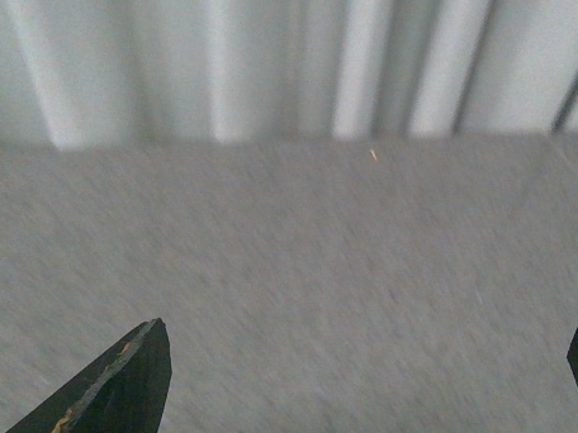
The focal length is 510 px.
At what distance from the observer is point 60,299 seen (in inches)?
13.48

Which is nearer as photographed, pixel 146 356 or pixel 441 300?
pixel 146 356

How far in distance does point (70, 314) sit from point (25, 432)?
28.8 centimetres

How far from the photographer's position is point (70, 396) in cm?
7.6

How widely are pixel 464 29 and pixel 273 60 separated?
168mm

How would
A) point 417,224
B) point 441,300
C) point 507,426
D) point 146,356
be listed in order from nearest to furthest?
1. point 146,356
2. point 507,426
3. point 441,300
4. point 417,224

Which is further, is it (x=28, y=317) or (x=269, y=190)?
(x=269, y=190)

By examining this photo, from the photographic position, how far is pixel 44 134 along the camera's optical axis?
46.1cm

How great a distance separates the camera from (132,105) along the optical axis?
461 millimetres

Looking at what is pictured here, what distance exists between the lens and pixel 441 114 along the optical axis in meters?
0.49

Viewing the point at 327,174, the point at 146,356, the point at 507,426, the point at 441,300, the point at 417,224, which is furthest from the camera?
the point at 327,174

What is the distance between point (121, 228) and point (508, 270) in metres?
0.30

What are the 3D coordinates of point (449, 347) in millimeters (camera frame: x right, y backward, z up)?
(107, -329, -87)

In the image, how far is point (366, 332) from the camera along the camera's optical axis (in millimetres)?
334

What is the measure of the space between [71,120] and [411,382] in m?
0.35

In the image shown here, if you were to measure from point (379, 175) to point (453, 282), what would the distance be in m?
0.13

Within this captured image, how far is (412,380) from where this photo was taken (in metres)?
0.31

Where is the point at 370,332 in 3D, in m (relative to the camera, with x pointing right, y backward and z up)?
(0.055, -0.335, -0.078)

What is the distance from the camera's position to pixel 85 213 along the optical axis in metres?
0.41

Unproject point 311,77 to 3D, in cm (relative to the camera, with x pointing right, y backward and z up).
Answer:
(2.1, -47.4, 12.9)

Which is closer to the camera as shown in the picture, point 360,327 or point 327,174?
point 360,327

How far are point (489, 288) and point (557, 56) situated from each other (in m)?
0.25

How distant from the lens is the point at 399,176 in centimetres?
46.4
